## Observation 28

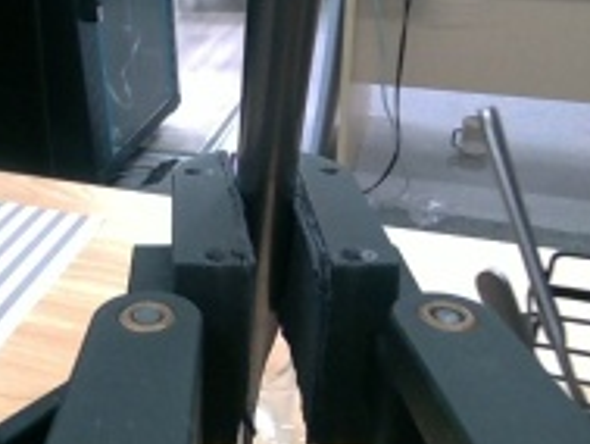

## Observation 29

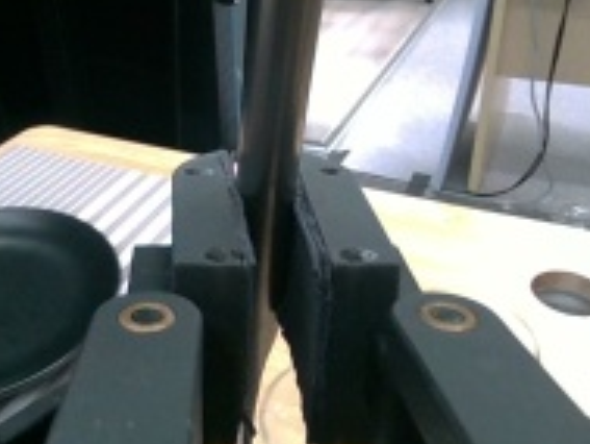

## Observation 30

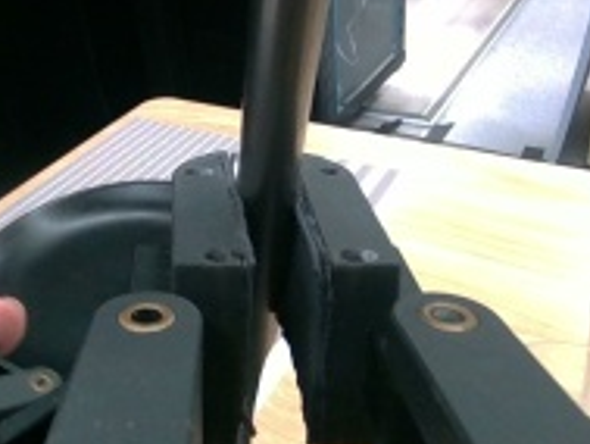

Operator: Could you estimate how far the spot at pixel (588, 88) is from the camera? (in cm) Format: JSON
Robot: {"answer_cm": 186.9}
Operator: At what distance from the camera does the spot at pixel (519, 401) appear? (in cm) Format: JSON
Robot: {"answer_cm": 6.5}
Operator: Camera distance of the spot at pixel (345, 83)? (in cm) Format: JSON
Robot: {"answer_cm": 189.7}
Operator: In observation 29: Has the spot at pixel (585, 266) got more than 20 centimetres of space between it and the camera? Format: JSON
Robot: {"answer": true}
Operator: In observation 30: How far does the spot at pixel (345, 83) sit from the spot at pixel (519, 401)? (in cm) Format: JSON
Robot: {"answer_cm": 187.9}
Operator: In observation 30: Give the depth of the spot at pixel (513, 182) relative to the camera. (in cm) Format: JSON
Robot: {"answer_cm": 55.1}
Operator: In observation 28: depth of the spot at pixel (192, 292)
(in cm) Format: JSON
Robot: {"answer_cm": 7.8}
